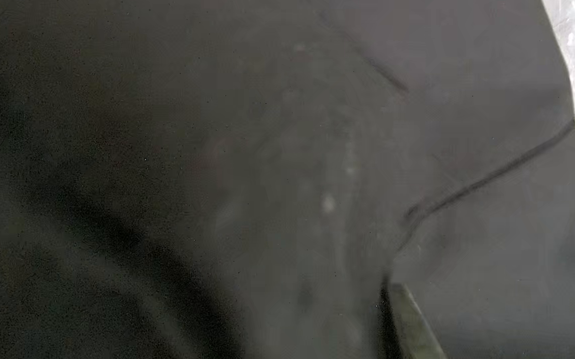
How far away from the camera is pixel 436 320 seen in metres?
0.155

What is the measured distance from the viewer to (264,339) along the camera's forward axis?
0.083m

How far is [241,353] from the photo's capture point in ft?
0.294

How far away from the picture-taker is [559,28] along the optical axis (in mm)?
182
